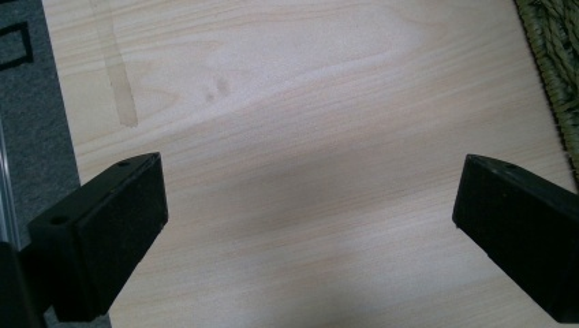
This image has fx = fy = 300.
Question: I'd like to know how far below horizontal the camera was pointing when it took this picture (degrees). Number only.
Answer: 85

